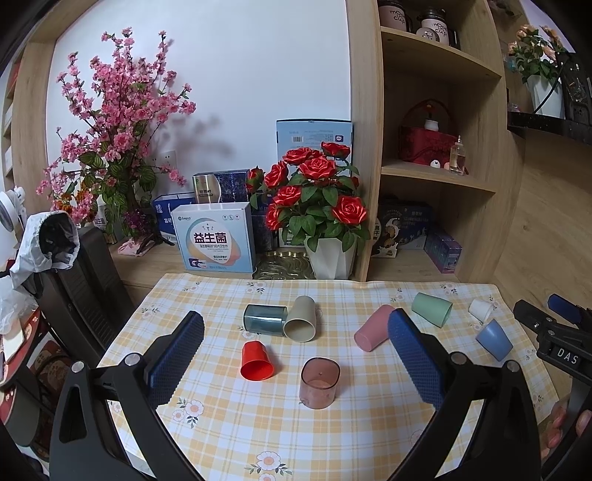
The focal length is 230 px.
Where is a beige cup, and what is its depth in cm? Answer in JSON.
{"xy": [299, 326], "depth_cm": 52.4}
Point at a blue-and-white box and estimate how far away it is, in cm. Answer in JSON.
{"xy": [214, 234], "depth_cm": 72.9}
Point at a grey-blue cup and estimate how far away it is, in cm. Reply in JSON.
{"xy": [262, 319], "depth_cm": 49.1}
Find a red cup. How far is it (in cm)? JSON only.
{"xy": [255, 366], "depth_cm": 42.1}
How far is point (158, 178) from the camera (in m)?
0.949
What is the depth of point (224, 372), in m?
0.415
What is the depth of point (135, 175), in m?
0.804
